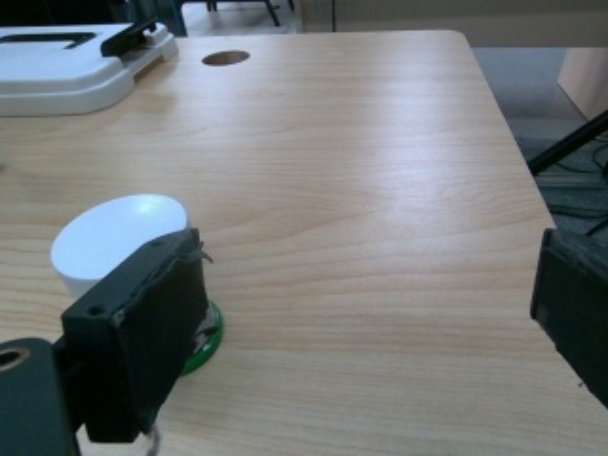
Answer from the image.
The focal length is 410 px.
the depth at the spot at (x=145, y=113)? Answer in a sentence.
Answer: From the viewpoint of this photo, the spot at (x=145, y=113) is 13.3 in away.
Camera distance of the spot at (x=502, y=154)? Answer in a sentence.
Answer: The camera is separated from the spot at (x=502, y=154) by 9.6 in.
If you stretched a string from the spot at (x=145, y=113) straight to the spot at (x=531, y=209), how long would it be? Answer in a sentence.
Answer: The 3D distance between the spot at (x=145, y=113) and the spot at (x=531, y=209) comes to 11.4 in.
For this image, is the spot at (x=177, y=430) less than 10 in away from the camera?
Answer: Yes.
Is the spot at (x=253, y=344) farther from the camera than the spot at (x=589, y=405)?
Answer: Yes.
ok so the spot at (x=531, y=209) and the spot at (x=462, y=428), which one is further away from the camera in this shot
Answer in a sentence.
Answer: Given the spot at (x=531, y=209) and the spot at (x=462, y=428), the farther one from the lens is the spot at (x=531, y=209).
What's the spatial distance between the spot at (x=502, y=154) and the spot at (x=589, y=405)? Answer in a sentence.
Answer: The direct distance between the spot at (x=502, y=154) and the spot at (x=589, y=405) works out to 6.3 in.
